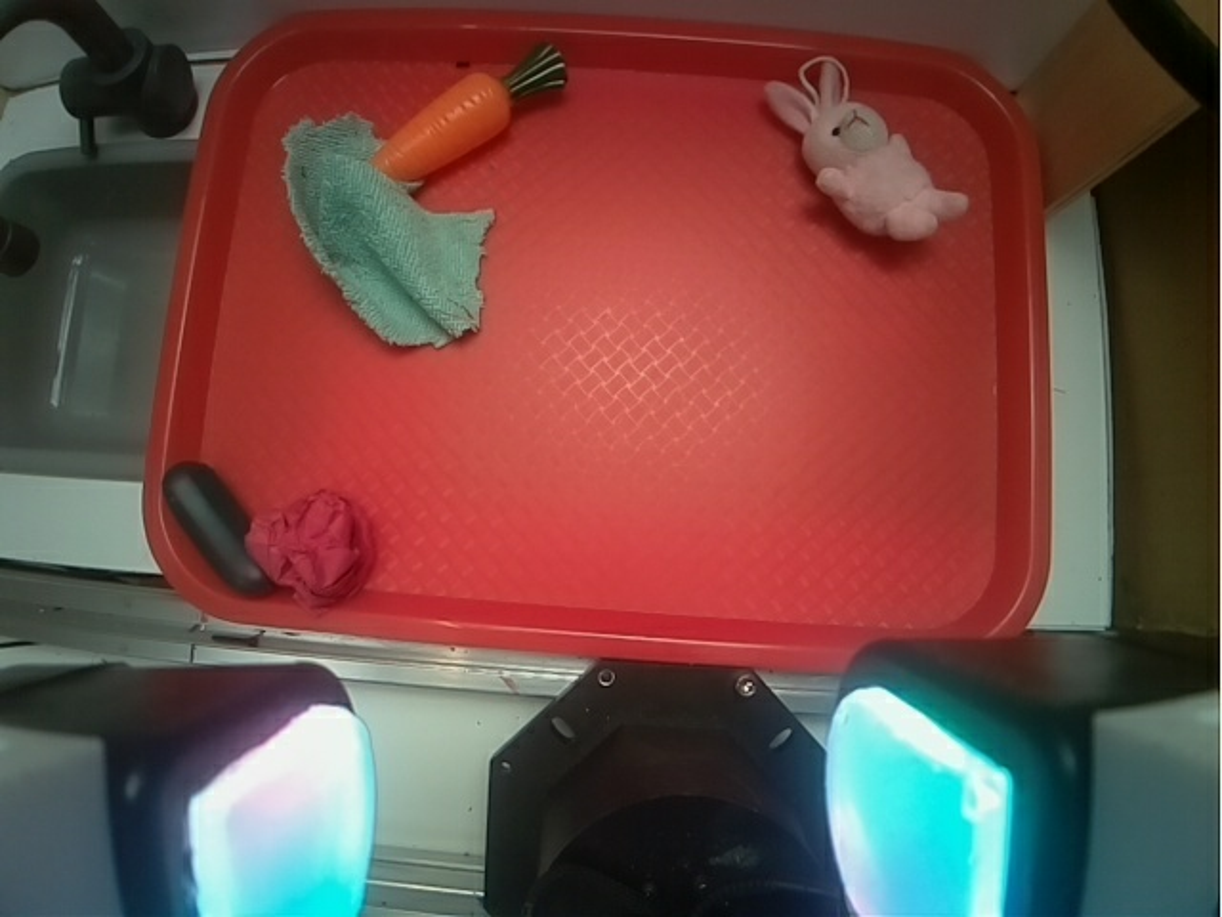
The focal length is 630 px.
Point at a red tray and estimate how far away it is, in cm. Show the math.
Location: (611, 574)
Edge pixels: (170, 304), (1046, 370)
Span in the image = √((1046 - 170)² + (370 - 304)²) = 878 px
Physical span ≈ 41.0 cm
Distance from the camera = focal length · physical span / span in the image = 630 · 41.0 / 878 = 29.4 cm
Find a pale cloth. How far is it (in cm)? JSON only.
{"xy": [382, 241], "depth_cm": 27.6}
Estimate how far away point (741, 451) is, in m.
0.29
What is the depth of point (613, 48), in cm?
30.1
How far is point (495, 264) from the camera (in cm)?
30.0
